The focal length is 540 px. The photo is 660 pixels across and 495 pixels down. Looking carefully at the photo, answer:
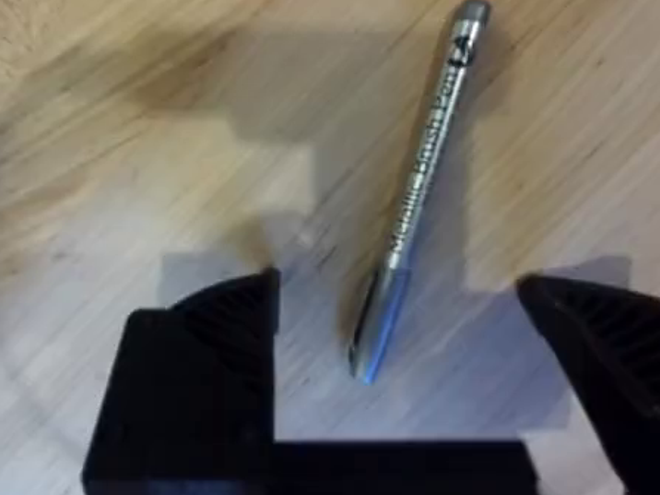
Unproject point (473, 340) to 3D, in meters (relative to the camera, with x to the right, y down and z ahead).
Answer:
(0.056, 0.037, 0.218)

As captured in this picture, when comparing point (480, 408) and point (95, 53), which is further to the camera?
point (480, 408)

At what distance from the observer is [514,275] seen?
216 millimetres

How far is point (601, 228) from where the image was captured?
216 millimetres

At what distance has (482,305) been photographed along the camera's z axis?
21.6 centimetres

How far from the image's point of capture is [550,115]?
209 mm

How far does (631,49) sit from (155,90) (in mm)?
175

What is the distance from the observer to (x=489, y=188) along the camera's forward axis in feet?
0.691

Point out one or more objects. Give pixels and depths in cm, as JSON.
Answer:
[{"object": "pen", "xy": [424, 178], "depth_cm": 20.1}]

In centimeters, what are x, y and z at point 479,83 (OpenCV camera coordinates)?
(5.4, -6.0, 20.6)

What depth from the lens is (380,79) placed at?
0.666 feet

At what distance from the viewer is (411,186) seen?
0.664ft

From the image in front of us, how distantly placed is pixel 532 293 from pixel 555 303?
19mm

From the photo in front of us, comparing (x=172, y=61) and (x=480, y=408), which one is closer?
(x=172, y=61)

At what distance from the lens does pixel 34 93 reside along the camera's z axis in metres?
0.195

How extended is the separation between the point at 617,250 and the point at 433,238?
0.231ft

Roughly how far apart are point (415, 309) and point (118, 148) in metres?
0.131

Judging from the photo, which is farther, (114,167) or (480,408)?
(480,408)
